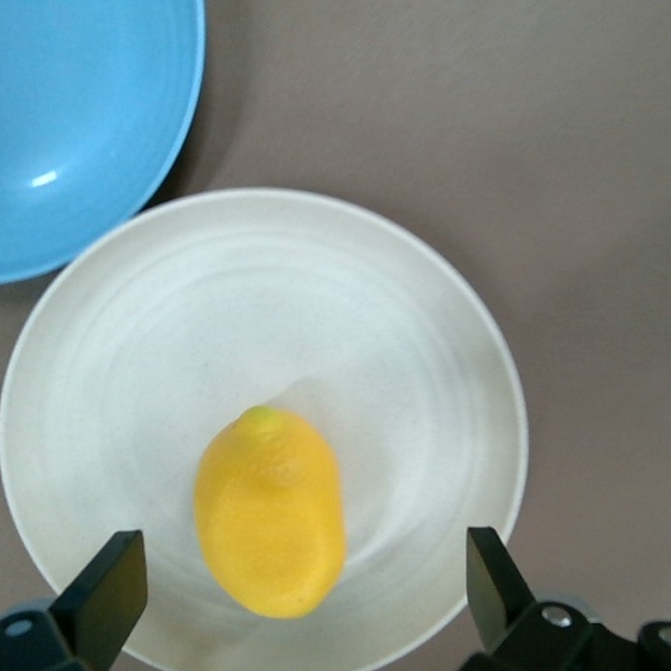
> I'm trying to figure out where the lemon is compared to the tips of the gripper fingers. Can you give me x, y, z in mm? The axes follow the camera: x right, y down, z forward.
-15, -4, 29
